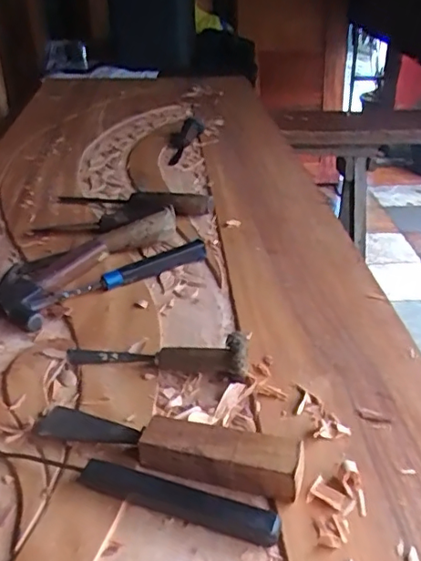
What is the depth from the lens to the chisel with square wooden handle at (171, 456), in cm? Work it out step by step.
Edges: (46, 412), (303, 475)
Physical size across the line of sight ~ 21.2 cm
Size in the image = sqrt((303 - 46)**2 + (475 - 412)**2) = 265 px
Focal length ~ 550 px
Distance from the camera = focal length * physical size / size in the image = 550 * 21.2 / 265 = 44.0 cm
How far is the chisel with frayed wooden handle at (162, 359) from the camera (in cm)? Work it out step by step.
Edges: (67, 350), (247, 367)
Physical size across the line of sight ~ 17.7 cm
Size in the image = sqrt((247 - 67)**2 + (367 - 350)**2) = 181 px
Distance from the camera = focal length * physical size / size in the image = 550 * 17.7 / 181 = 53.8 cm
